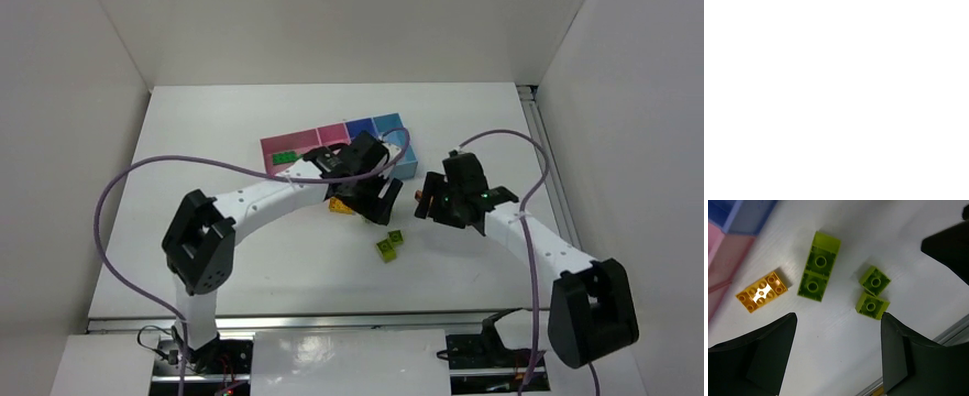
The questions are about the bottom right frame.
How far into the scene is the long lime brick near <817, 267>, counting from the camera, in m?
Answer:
It's roughly 0.191 m from the lens.
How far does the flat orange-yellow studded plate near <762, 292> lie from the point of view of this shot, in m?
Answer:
It's 0.212 m away.
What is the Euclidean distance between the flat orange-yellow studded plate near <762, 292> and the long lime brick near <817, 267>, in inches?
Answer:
Close to 3.3 in.
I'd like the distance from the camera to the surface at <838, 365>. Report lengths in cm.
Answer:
Close to 29.1 cm.
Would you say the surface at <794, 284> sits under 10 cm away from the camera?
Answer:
No.
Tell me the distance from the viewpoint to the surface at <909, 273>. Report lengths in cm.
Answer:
The camera is 24.6 cm from the surface at <909, 273>.
